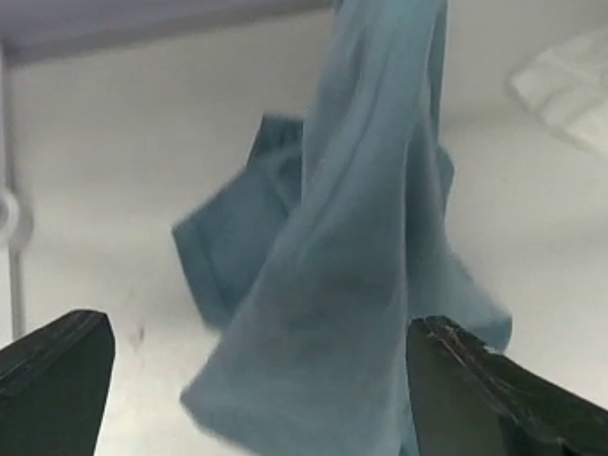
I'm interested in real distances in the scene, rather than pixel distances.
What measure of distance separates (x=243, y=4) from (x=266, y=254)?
0.906ft

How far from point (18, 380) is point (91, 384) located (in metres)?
0.036

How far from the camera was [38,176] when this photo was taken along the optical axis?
0.610m

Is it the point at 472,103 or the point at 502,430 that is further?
the point at 472,103

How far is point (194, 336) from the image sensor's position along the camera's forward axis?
0.549 m

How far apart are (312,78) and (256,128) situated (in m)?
0.075

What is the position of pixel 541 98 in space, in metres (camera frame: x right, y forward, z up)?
(0.217, 0.644, 0.118)

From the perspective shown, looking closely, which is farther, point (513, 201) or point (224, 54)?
point (224, 54)

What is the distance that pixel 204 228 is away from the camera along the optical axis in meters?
0.585

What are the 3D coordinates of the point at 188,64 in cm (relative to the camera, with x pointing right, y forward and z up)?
(-11.0, 66.3, 15.6)

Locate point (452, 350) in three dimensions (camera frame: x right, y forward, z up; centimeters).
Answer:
(2.5, 11.7, -2.1)

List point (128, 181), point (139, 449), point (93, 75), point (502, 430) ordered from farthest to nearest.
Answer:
point (93, 75)
point (128, 181)
point (139, 449)
point (502, 430)

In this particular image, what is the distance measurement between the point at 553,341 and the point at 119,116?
0.424 m

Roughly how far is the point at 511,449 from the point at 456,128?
0.572 m

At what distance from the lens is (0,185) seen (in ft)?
1.920

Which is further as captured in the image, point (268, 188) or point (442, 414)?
point (268, 188)

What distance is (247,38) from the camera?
676 mm

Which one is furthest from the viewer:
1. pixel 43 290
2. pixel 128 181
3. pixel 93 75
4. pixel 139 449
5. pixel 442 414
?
pixel 93 75

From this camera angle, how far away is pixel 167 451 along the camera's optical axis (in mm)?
511

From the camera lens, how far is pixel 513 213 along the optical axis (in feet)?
1.961

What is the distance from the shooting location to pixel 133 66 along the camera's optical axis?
2.170 ft

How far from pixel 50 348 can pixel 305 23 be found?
0.613 metres

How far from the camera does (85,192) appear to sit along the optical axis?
0.603 m
